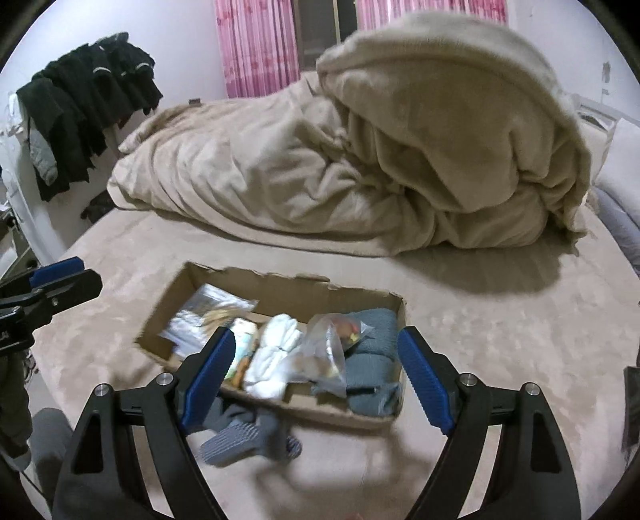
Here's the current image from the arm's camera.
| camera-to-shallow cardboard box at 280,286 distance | 10.0 inches |
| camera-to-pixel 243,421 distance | 6.7 inches |
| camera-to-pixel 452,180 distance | 10.1 inches |
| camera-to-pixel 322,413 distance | 5.9 inches |
